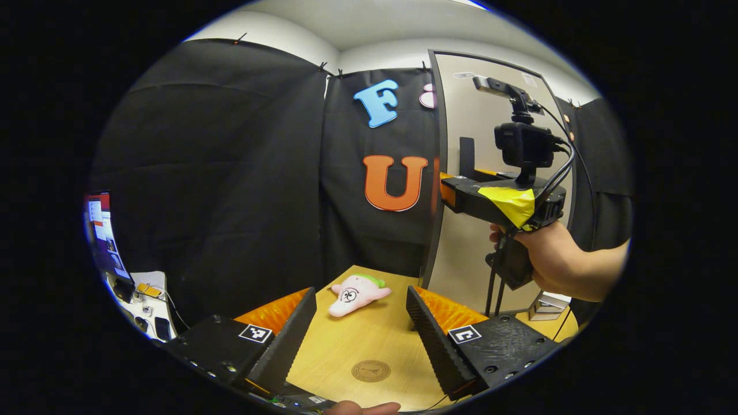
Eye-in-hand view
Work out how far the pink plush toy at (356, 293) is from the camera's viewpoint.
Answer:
Roughly 0.519 meters from the viewpoint.
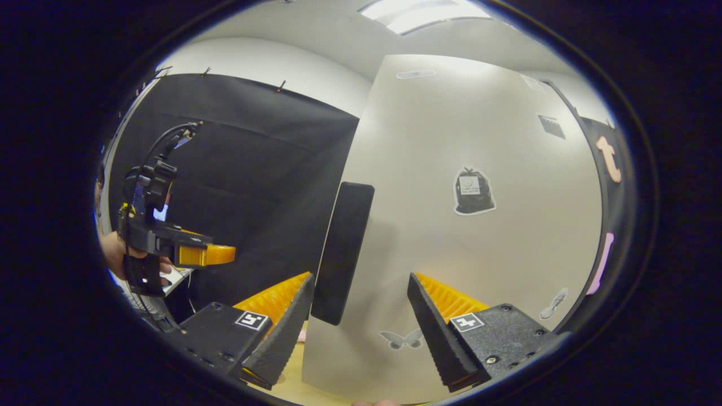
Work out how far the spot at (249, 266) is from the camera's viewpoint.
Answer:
Roughly 0.749 meters from the viewpoint.
